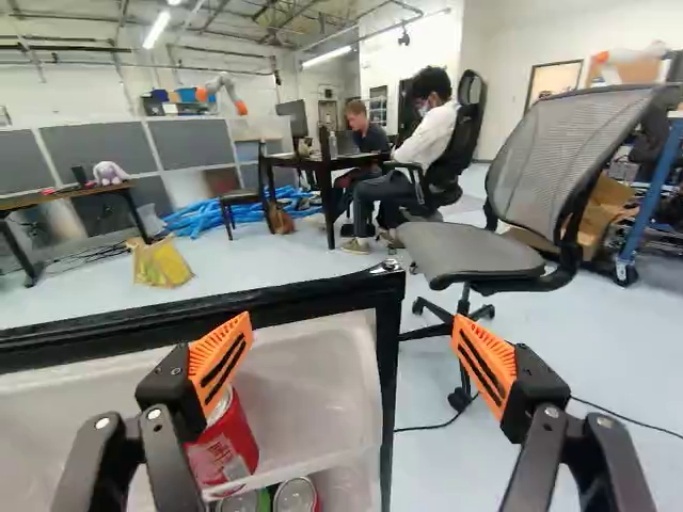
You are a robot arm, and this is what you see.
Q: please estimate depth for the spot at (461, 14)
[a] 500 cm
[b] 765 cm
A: a
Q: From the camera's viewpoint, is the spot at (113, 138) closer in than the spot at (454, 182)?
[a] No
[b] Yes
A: a
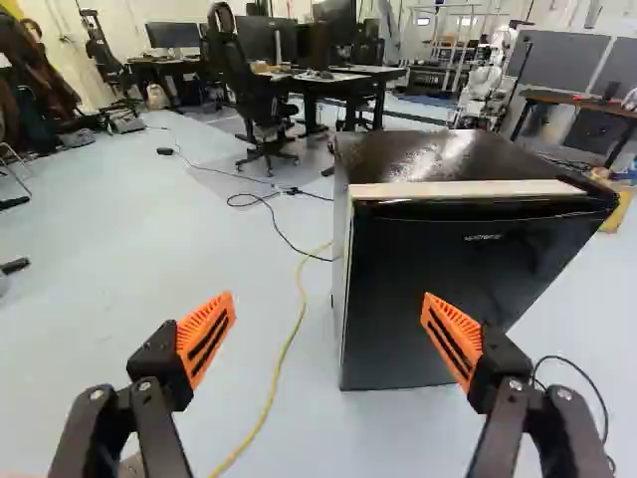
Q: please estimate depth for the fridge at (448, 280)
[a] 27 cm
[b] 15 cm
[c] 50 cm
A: c
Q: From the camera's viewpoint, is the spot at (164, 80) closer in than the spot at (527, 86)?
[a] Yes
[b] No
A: b
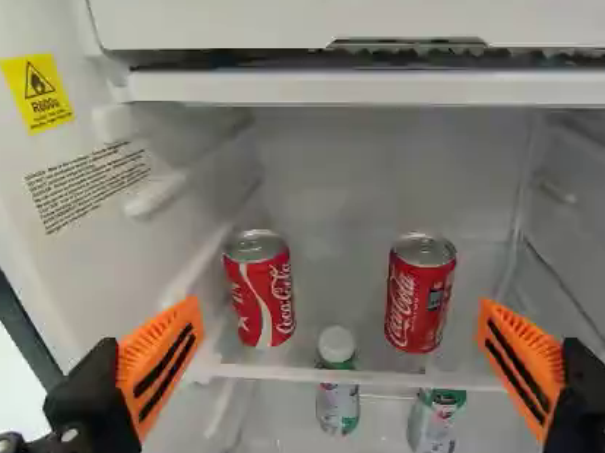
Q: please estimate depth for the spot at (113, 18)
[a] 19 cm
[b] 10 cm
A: a
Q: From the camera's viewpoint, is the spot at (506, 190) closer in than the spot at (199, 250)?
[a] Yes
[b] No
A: b
